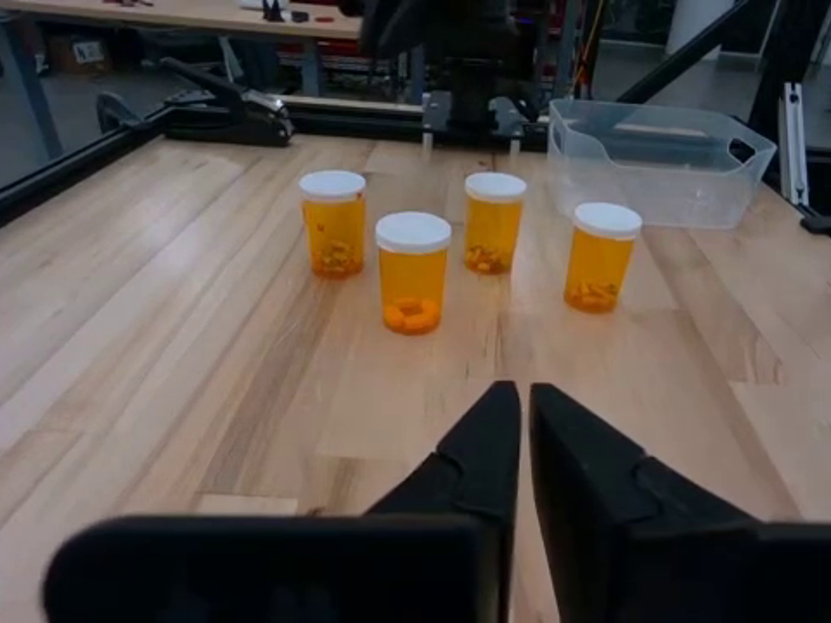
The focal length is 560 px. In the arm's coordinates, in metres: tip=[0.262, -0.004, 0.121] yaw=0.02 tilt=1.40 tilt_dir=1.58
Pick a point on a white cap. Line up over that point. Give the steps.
White cap: at (414, 232)
Where the gripper would land: below the image
Gap right in the image ≈ -0.048 m
Gap up in the image ≈ 0.236 m
Image right, in the arm's axes = (cos(yaw), sin(yaw)) = (cos(0.02), sin(0.02)) = (1.000, 0.020)
Image up, in the arm's axes = (-sin(yaw), cos(yaw)) = (-0.020, 1.000)
Move = gap right × image right + gap up × image up = -0.048 × (1.000, 0.020) + 0.236 × (-0.020, 1.000) = (-0.053, 0.235) m
New position = tip + move = (0.262, -0.004) + (-0.053, 0.235) = (0.209, 0.231) m
Distance to move = √((-0.053)² + 0.235²) = 0.241 m
Lined up before moving (within 0.02 m)? 0.241 ≥ 0.02, so no
